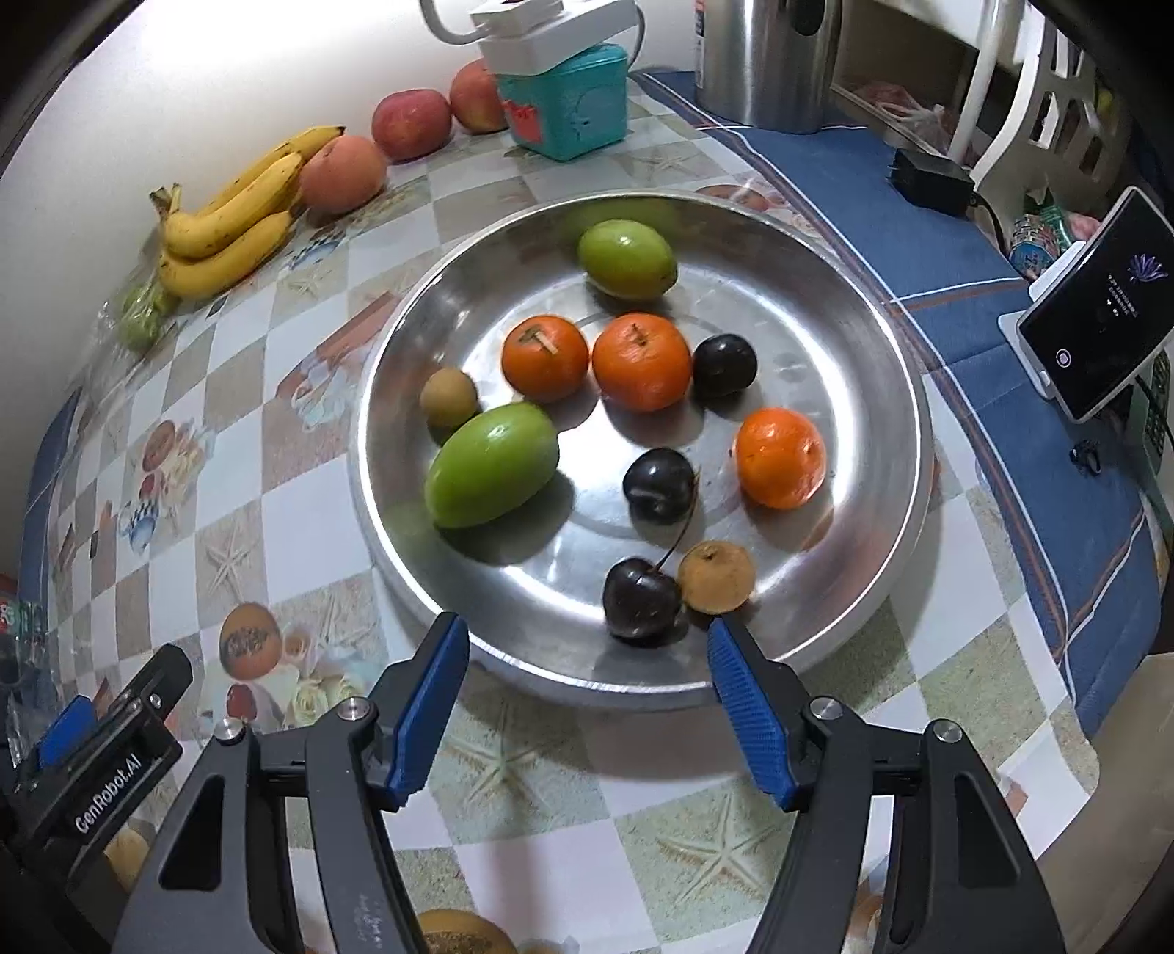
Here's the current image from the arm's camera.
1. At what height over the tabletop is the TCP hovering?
The drop is 1.3 inches.
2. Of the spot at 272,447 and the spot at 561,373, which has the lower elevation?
It's the spot at 272,447.
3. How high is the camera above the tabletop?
It's 6.5 inches up.
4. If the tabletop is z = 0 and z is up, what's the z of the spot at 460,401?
Its height is 0.6 inches.
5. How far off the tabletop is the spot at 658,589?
It's 0.8 inches up.
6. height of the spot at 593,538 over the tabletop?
Its height is 0.0 inches.
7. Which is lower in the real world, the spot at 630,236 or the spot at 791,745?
The spot at 630,236 is lower.
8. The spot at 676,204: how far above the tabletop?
Its height is 1.1 inches.
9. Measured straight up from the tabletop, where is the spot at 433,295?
Its height is 1.0 inches.
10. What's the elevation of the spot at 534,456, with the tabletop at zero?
Its height is 1.0 inches.
